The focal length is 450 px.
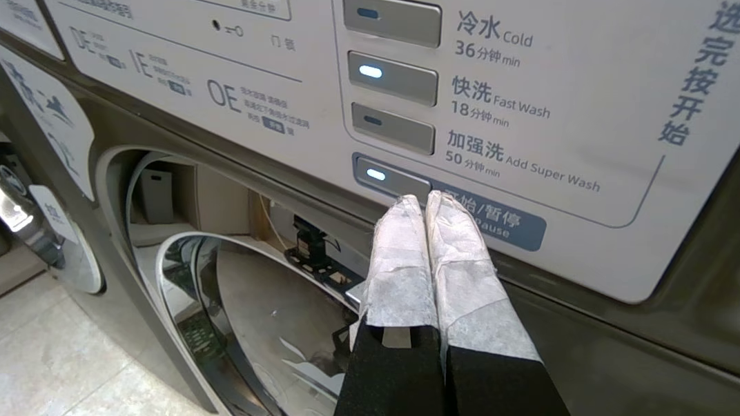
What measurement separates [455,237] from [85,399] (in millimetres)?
1273

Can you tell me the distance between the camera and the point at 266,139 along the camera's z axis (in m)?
0.176

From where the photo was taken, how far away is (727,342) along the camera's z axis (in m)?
0.111

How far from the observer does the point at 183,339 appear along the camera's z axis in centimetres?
51.9

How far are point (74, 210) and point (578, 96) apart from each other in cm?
66.5

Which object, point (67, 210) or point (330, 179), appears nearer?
point (330, 179)

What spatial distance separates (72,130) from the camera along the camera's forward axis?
0.335m

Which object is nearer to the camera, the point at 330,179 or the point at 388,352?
the point at 388,352

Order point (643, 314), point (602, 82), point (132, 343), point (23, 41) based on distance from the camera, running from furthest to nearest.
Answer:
point (132, 343) > point (23, 41) > point (643, 314) > point (602, 82)

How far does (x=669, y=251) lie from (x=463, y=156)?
57mm

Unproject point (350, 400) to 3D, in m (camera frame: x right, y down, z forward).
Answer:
(-0.003, 0.030, 0.070)

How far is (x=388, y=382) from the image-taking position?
7.2 centimetres

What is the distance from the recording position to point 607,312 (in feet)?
0.418

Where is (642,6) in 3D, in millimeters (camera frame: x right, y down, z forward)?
(51, -38, 82)

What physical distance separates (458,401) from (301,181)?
128mm

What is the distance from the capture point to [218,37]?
6.21 inches

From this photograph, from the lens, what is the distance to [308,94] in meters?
0.146

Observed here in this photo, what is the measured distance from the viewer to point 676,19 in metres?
0.080

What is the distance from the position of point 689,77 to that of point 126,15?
0.638ft

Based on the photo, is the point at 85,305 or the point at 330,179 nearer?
the point at 330,179

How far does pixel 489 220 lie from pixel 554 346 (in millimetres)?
54

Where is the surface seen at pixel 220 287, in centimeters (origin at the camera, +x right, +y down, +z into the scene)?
(-16.2, 8.6, 49.4)

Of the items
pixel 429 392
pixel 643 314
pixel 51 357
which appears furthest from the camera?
pixel 51 357
